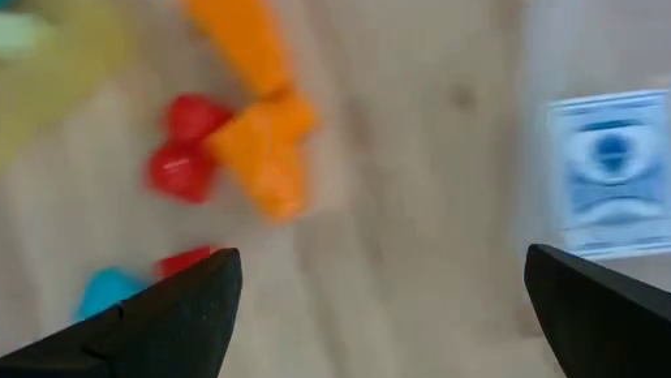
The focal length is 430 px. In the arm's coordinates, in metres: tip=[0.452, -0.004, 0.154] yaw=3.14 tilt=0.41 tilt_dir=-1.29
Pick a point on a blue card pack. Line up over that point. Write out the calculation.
Blue card pack: pixel (618, 206)
Going straight down, the gripper lands at: (401, 236)
Offset right in the image ≈ 0.121 m
Offset up in the image ≈ 0.019 m
Image right, in the arm's axes = (cos(yaw), sin(yaw)) = (cos(3.14), sin(3.14)) = (-1.000, 0.002)
Image up, in the arm's axes = (-sin(yaw), cos(yaw)) = (-0.002, -1.000)
Move = offset right × image right + offset up × image up = 0.121 × (-1.000, 0.002) + 0.019 × (-0.002, -1.000) = (-0.121, -0.019) m
Goal = tip + move = (0.452, -0.004) + (-0.121, -0.019) = (0.331, -0.023) m
Length of the move = √((-0.121)² + (-0.019)²) = 0.122 m
Lined up to begin with (within 0.02 m)? 0.122 ≥ 0.02, so no
